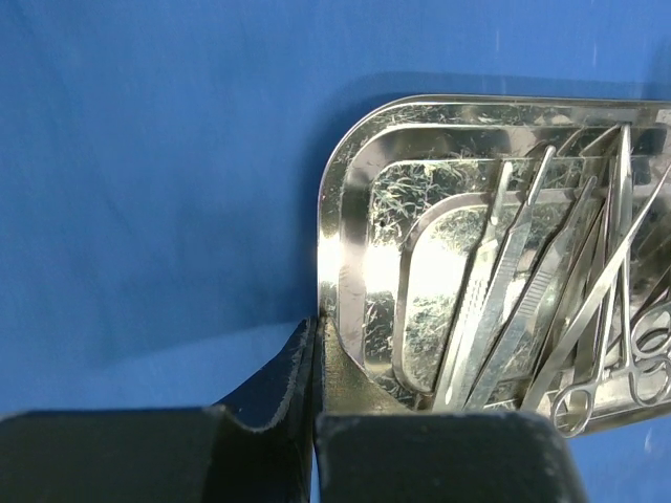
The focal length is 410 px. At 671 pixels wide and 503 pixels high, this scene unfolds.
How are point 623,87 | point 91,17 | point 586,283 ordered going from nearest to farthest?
1. point 91,17
2. point 623,87
3. point 586,283

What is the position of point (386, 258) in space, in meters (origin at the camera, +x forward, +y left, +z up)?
(0.149, -0.016, -0.001)

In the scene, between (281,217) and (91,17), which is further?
(281,217)

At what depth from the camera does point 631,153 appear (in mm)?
158

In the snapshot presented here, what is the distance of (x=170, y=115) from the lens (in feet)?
0.39

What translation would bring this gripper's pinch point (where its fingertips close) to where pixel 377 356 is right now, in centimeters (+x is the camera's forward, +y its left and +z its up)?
(1.6, -2.3, -1.7)

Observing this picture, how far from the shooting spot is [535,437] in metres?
0.03

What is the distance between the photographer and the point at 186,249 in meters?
0.14

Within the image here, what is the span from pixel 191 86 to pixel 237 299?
7.3 cm

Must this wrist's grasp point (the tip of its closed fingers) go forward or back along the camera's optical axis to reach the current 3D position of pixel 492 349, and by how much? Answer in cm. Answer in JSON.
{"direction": "forward", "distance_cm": 3.0}

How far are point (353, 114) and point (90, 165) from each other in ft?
0.27

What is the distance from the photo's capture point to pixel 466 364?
175mm

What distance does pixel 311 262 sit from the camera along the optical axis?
15.1cm

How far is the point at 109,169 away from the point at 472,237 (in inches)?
4.89

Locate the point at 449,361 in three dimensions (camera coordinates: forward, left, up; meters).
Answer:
(0.171, -0.045, -0.045)

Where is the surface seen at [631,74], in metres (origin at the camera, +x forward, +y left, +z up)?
(0.154, -0.111, 0.069)

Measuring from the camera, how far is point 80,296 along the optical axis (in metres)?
0.13

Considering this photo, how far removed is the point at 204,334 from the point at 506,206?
0.12 meters

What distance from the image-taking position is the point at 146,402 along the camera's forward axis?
6.27 inches

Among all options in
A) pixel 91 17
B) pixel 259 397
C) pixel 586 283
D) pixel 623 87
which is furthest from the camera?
pixel 586 283

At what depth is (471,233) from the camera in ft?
0.50

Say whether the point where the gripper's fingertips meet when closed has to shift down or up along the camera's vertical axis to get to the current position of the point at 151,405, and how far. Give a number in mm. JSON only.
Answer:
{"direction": "down", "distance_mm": 35}

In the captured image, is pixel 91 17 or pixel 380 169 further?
pixel 380 169

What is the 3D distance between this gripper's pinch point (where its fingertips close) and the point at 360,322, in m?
0.02

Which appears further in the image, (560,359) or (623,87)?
(560,359)

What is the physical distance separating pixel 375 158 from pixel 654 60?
0.388 ft
